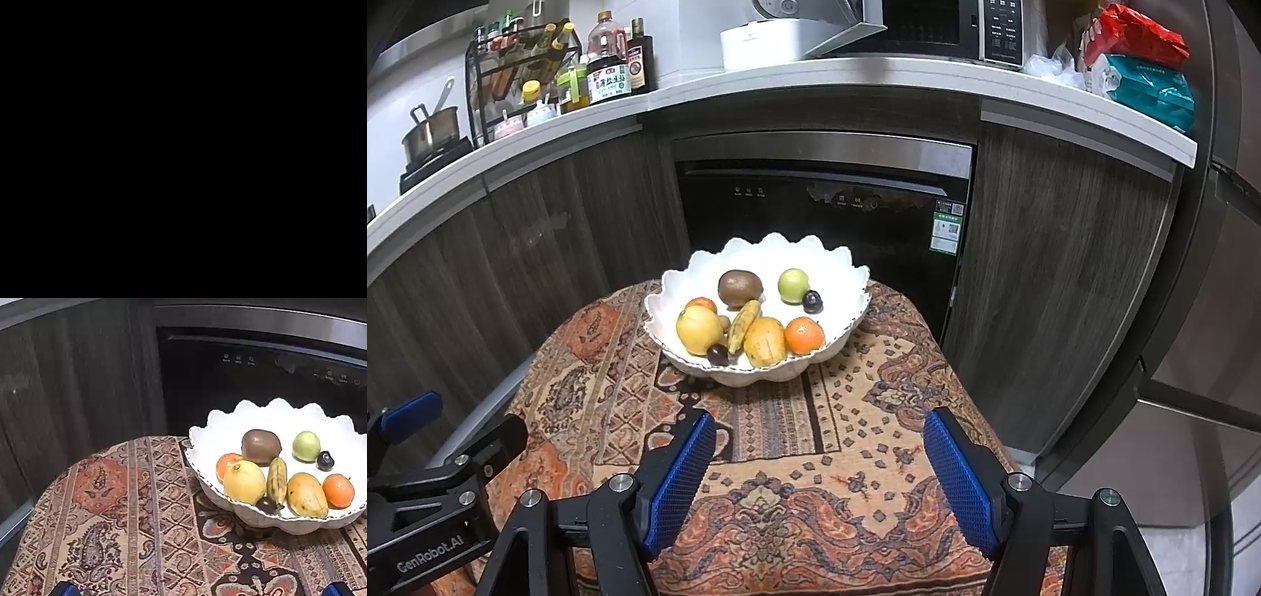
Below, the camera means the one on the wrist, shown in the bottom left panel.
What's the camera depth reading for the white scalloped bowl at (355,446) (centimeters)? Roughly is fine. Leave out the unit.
43
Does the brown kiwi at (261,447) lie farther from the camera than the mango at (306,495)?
yes
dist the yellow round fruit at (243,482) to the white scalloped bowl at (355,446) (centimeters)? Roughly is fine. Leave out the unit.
21
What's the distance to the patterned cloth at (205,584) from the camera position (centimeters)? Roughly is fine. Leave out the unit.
31
